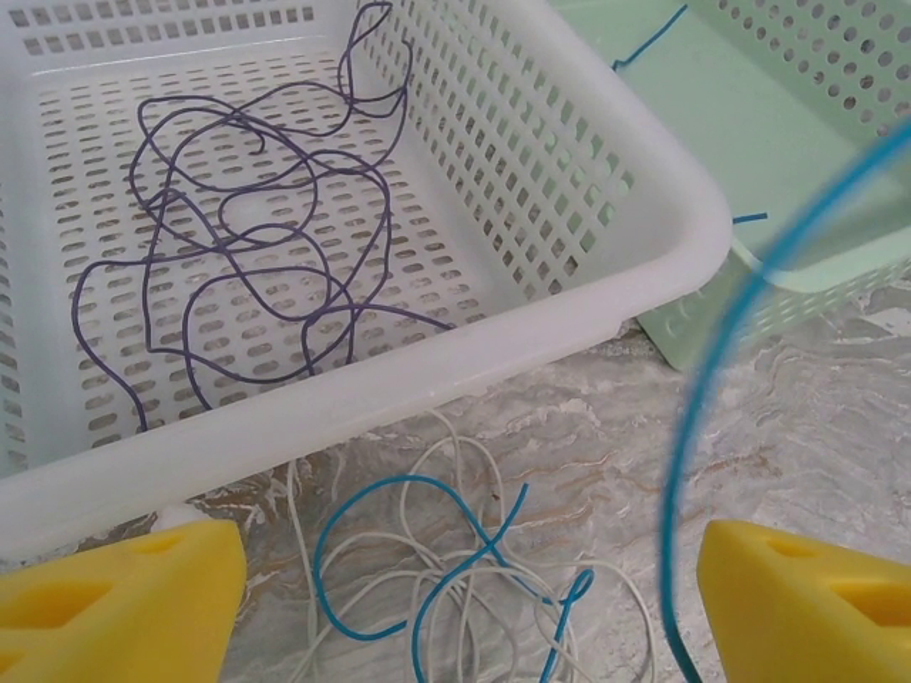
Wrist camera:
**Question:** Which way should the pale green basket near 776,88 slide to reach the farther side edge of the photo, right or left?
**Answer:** Left

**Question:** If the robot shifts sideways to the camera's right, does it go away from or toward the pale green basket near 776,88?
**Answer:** Toward

